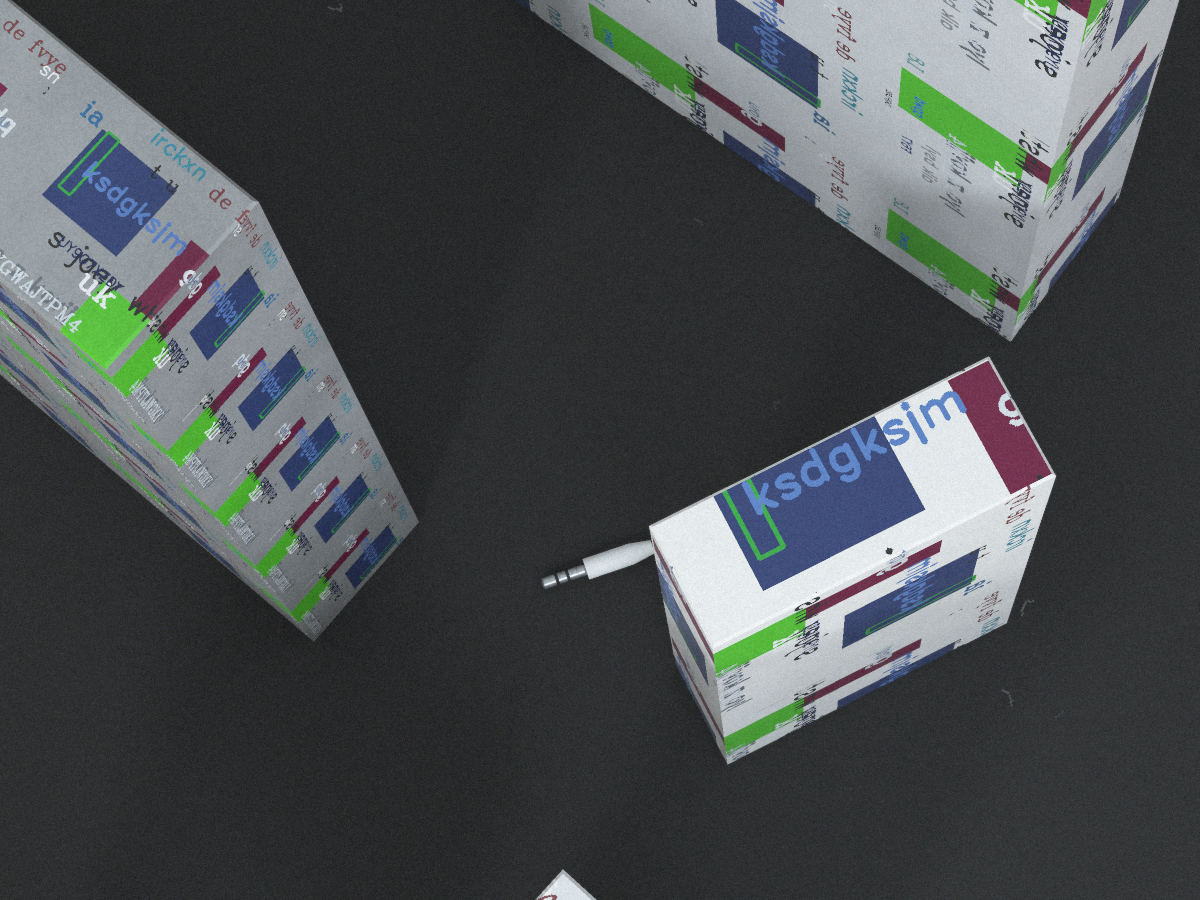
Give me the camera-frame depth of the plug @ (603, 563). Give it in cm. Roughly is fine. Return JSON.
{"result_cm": 94}
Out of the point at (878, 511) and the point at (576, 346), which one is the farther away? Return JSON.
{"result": "point at (576, 346)"}
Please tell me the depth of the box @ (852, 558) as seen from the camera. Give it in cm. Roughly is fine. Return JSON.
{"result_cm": 76}
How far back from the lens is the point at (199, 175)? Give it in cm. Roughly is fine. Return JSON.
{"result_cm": 67}
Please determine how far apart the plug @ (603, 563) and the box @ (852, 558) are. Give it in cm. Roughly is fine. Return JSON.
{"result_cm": 19}
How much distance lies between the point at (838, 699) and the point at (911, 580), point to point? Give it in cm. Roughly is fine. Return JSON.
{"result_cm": 13}
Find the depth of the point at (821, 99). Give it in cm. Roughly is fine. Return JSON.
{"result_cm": 88}
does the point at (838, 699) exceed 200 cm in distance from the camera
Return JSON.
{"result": false}
